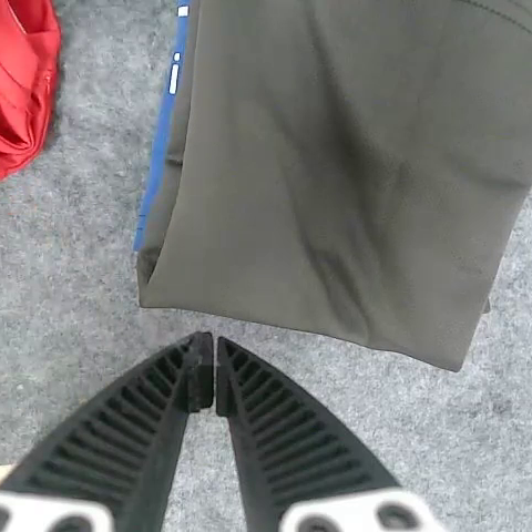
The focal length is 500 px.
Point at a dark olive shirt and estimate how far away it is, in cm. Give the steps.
Position in the image: (361, 167)
Opposite edges: (170, 115), (529, 189)
Size in the image = √((529 - 170)² + (189 - 115)²) = 367 px
Physical size ≈ 14.5 cm
Depth = focal length · physical size / size in the image = 500 · 14.5 / 367 = 19.8 cm
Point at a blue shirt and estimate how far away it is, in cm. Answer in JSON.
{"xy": [159, 177], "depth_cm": 22.7}
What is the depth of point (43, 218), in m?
0.25
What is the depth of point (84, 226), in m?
0.25
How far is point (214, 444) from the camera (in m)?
0.28
